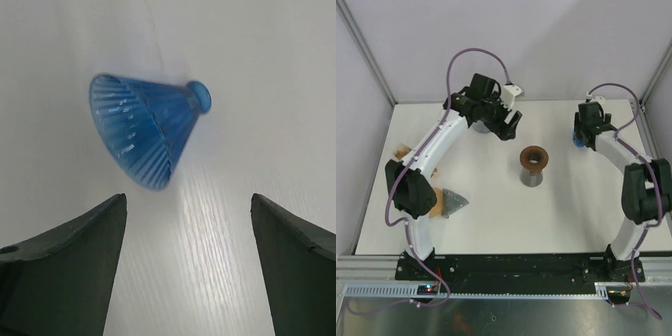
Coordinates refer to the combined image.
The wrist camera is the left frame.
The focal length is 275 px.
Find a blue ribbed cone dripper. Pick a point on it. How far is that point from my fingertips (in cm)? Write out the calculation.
Where the fingertips would meet: pixel (187, 200), depth: about 14.9 cm
Blue ribbed cone dripper: pixel (143, 127), depth: about 23.7 cm
Ahead = object depth - fingertip depth = 23.7 - 14.9 = 8.8 cm
Right of the fingertips: about -3.9 cm
Down from the fingertips: about -5.3 cm
Distance = sqrt(ahead^2 + right^2 + down^2) = sqrt(8.8^2 + (-3.9)^2 + (-5.3)^2) = 11.0 cm
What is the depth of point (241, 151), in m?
0.268
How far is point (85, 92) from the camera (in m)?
0.240
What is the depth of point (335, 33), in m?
0.288
